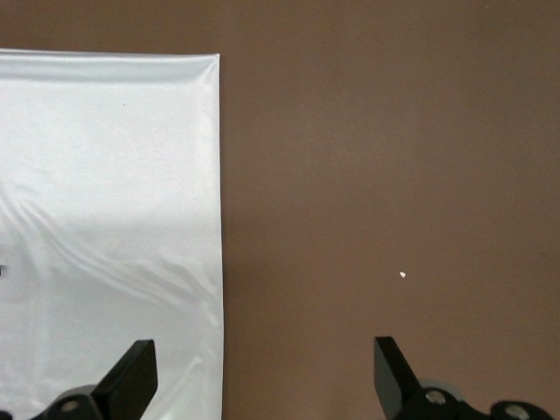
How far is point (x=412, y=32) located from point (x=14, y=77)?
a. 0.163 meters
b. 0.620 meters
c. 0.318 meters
b
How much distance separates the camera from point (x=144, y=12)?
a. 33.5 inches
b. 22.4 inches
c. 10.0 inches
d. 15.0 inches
b
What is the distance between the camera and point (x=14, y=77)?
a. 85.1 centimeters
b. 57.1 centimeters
b
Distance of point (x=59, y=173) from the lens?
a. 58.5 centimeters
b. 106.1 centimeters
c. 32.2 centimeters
a
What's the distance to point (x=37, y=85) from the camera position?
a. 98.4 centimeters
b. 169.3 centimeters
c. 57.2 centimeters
c
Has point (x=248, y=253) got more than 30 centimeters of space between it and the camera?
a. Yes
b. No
a
